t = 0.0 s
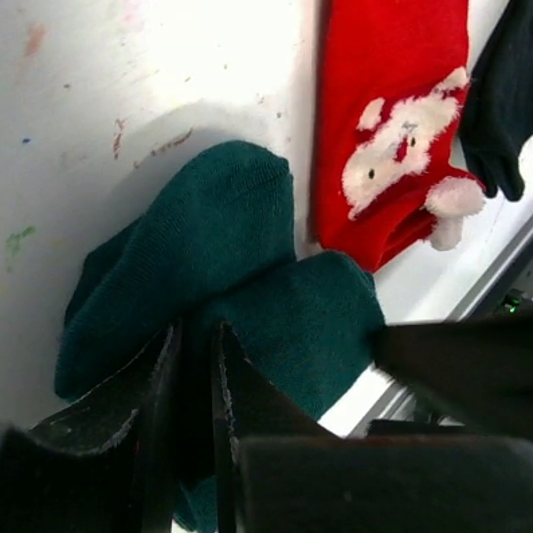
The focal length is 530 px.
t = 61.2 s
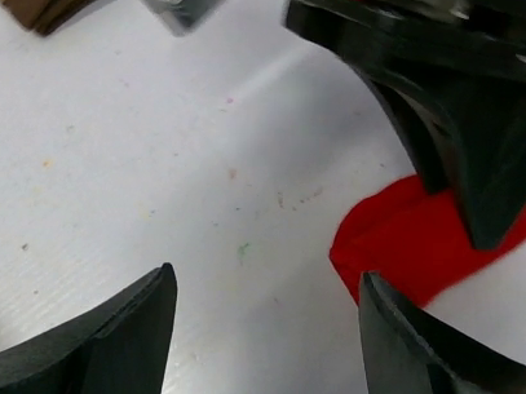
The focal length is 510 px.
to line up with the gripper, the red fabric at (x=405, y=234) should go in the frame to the left.
